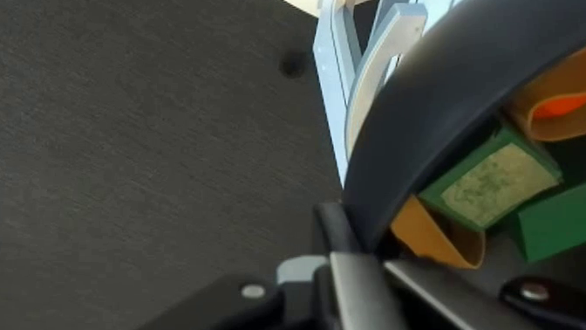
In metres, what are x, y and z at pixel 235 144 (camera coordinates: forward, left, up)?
(1.822, 0.168, 0.059)

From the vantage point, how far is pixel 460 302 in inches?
4.71

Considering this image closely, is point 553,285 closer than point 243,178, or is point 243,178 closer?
point 553,285

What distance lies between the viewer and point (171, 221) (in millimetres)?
2005

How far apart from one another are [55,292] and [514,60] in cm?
230.4

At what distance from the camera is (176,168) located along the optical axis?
1863 millimetres

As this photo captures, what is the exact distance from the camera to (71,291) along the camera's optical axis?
7.204 feet

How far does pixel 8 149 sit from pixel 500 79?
1.860m

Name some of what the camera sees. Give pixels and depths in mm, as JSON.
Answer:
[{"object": "bowl", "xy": [493, 46], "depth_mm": 127}]

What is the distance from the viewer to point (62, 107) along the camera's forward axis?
1691 mm

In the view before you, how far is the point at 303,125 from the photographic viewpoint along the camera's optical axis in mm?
1796

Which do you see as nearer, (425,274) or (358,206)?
(425,274)

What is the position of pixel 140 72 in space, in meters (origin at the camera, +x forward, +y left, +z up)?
(1.636, 0.398, 0.242)

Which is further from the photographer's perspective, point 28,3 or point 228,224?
point 228,224

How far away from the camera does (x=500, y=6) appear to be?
0.437 ft

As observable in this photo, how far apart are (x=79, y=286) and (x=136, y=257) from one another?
26.4 cm

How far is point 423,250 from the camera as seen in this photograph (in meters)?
0.179

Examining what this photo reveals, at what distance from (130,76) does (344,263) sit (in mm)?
1592
